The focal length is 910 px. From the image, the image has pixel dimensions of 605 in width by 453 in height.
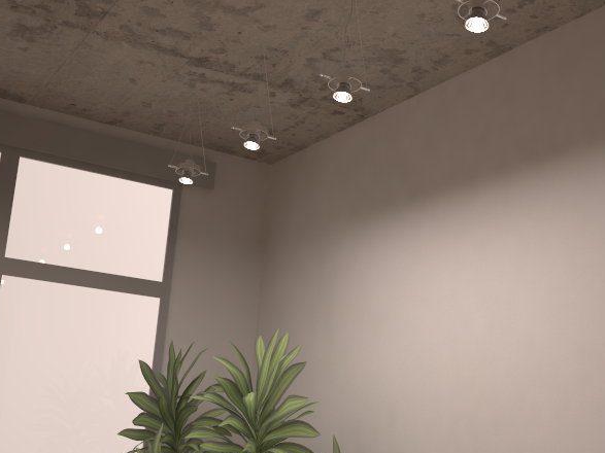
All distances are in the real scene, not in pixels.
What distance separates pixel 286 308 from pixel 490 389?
2.04m

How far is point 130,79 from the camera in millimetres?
4911

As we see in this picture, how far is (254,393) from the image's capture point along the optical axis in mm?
3892

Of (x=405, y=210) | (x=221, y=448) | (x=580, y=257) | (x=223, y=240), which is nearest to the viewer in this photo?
(x=580, y=257)

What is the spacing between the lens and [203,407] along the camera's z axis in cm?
566

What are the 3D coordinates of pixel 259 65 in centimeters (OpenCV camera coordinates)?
(-21, -79, 455)

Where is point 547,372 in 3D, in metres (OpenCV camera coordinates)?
(0.96, 0.57, 3.48)

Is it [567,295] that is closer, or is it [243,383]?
[567,295]

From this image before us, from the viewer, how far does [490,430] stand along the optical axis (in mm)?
3717

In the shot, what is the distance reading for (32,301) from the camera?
17.3ft

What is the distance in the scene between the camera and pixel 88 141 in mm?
5544

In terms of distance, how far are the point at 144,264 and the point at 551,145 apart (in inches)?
111

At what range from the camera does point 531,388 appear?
3.54 metres

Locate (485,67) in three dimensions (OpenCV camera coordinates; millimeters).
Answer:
(856, -742, 4222)

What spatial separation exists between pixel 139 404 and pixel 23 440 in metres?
0.71

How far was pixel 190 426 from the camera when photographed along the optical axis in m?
5.03

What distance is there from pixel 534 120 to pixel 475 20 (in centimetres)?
112

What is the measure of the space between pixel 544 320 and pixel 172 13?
2.08 meters

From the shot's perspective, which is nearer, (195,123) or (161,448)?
(161,448)

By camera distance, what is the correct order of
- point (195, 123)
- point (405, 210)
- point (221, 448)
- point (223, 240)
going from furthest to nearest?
1. point (223, 240)
2. point (195, 123)
3. point (405, 210)
4. point (221, 448)

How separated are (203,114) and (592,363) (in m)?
2.86

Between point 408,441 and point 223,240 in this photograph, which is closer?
point 408,441

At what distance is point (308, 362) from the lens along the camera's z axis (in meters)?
5.21
